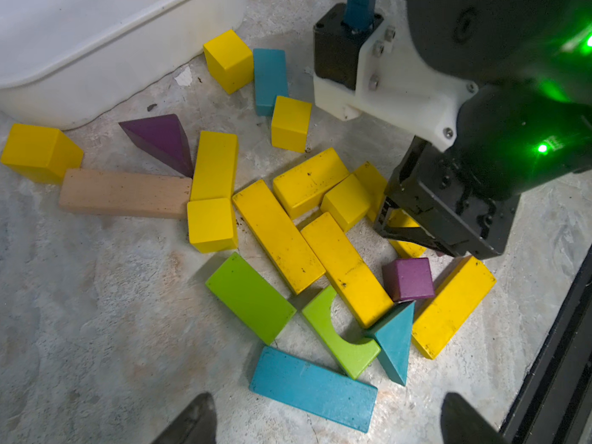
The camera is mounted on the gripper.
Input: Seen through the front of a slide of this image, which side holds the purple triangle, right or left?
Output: left
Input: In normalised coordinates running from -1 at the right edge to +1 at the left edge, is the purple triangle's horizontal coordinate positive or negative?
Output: positive
